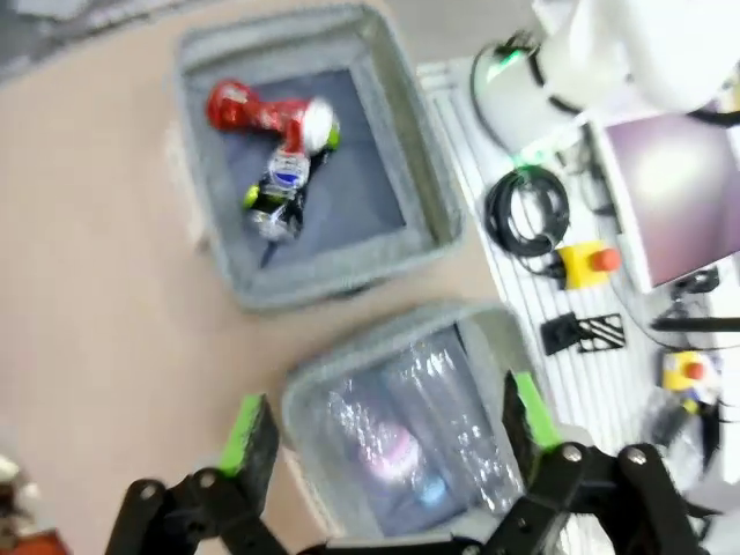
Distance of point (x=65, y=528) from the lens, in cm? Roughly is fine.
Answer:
33 cm
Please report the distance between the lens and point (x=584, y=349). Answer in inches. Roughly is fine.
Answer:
24 in
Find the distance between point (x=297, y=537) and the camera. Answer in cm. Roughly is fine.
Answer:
40 cm
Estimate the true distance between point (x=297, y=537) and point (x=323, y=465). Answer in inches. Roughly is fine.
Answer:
4 in
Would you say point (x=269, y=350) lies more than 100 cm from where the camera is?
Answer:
No
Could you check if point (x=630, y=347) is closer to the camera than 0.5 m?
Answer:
No
